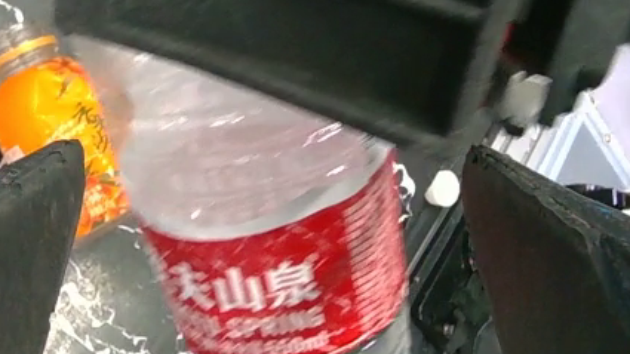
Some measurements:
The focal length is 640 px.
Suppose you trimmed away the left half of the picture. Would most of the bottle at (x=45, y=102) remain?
No.

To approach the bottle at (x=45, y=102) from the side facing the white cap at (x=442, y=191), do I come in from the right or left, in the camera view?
Right.

